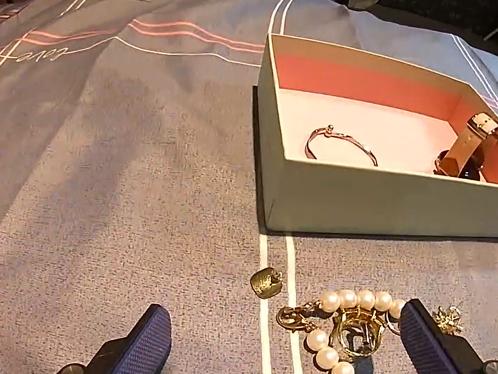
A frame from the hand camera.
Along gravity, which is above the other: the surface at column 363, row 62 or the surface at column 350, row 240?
The surface at column 363, row 62 is higher.

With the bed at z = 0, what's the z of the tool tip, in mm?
The tips are 17mm up.

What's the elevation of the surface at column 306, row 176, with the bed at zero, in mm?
It's 41mm up.

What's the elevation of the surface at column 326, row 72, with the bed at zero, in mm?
It's 20mm up.

